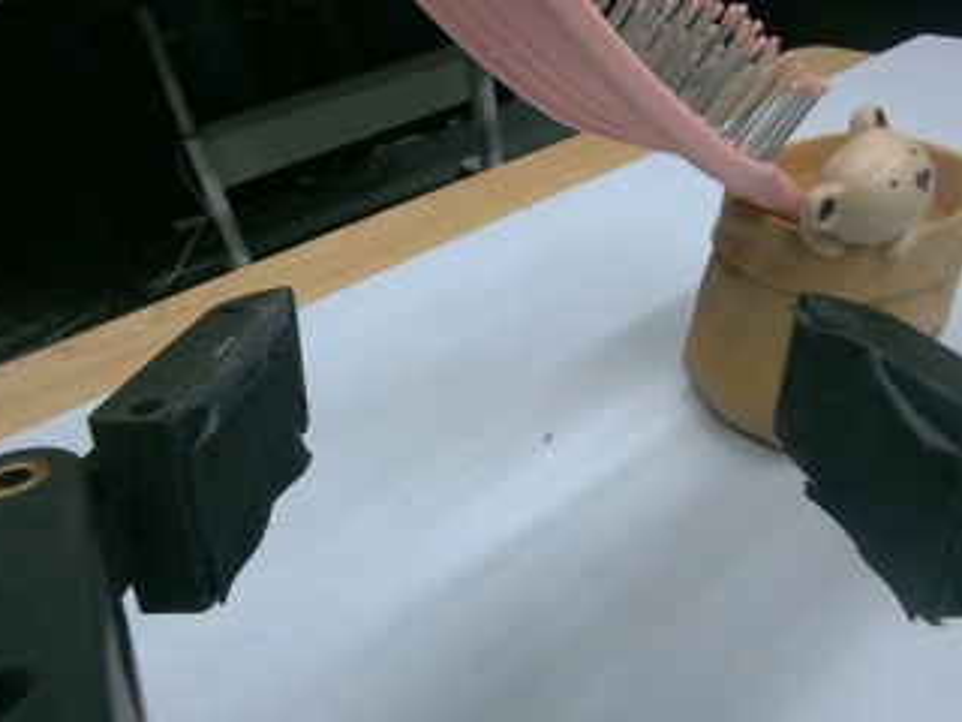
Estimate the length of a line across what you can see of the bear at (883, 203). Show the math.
True span ≈ 2.8 cm
Edges: (825, 165), (918, 226)
Span in the image = sqrt((918 - 825)^2 + (226 - 165)^2) = 111 px
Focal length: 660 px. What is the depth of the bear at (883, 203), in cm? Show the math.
Depth = focal length * true span / span in the image = 660 * 2.8 / 111 = 16.6 cm
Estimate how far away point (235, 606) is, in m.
0.195
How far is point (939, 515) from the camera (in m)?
0.073
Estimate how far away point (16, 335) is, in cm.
158.4
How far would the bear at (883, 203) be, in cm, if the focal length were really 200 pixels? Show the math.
Depth = focal length * true span / span in the image = 200 * 2.8 / 111 = 5.0 cm
